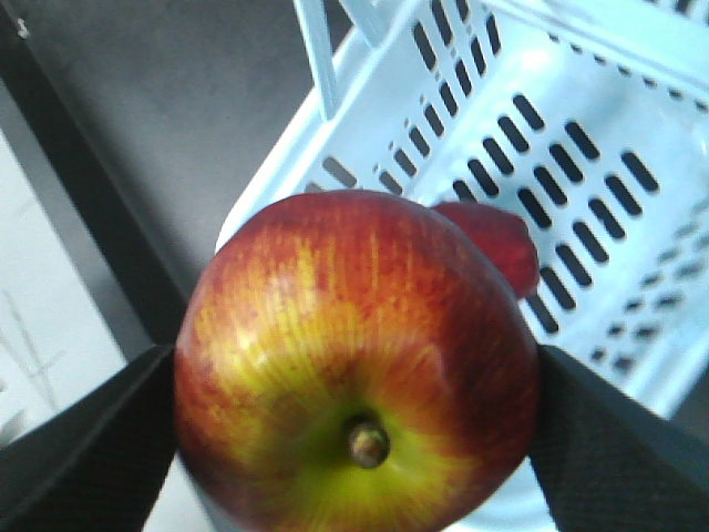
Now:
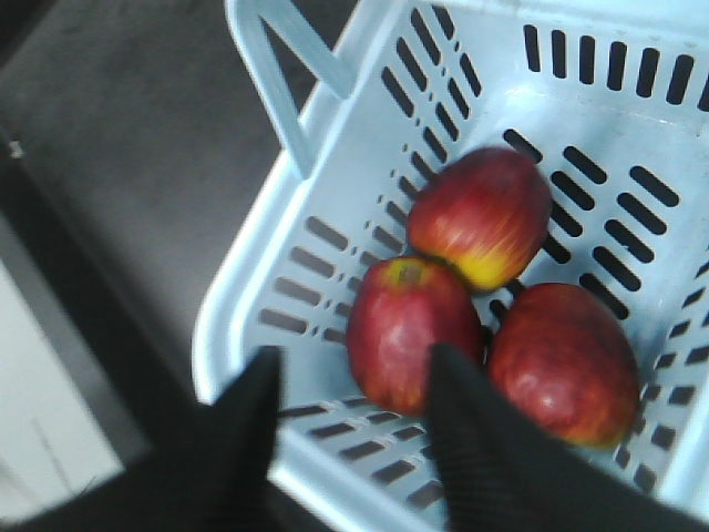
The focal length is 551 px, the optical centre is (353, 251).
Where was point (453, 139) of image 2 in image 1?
[466, 95]
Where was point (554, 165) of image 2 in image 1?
[554, 137]
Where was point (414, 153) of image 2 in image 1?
[429, 105]
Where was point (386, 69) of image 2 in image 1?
[418, 23]
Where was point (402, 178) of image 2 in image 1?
[414, 129]
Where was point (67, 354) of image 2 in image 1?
[72, 243]
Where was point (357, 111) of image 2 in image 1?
[386, 62]
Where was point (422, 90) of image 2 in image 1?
[446, 45]
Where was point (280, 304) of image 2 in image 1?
hidden
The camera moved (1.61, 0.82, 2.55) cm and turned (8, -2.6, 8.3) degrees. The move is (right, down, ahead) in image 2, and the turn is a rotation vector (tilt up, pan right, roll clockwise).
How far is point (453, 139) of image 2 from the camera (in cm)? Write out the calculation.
In image 1: (466, 95)
Lens distortion: small
With the camera's turn undone = (466, 95) rotated by (-8, 2.6, -8.3) degrees = (471, 158)
Disparity in y = 158 − 139 = 19 px
Pixels from centre = 158 − 251 = -93 px
Depth = (focal length × move down − pixels from centre × move ahead) ÷ disparity = (551 × 0.82 − (-93) × 2.55) ÷ 19 = (451.82 − (-237.15)) ÷ 19 = 688.97 ÷ 19 = 36.3 cm
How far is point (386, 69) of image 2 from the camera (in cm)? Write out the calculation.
In image 1: (418, 23)
Lens distortion: small
With the camera's turn undone = (418, 23) rotated by (-8, 2.6, -8.3) degrees = (413, 99)
Disparity in y = 99 − 69 = 30 px
Pixels from centre = 99 − 251 = -152 px
Depth = (focal length × move down − pixels from centre × move ahead) ÷ disparity = (551 × 0.82 − (-152) × 2.55) ÷ 30 = (451.82 − (-387.6)) ÷ 30 = 839.42 ÷ 30 = 28.0 cm
